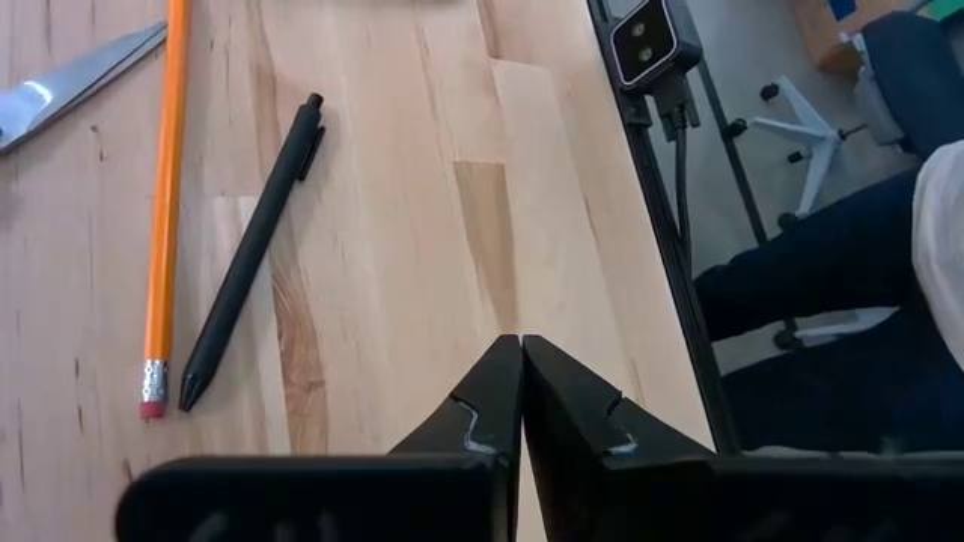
For the fingertips to be even with the matte black pen at (247, 258), the arm must advance 9 cm.
The side-to-side move that centers the gripper on the matte black pen at (247, 258) is 10 cm to the left.
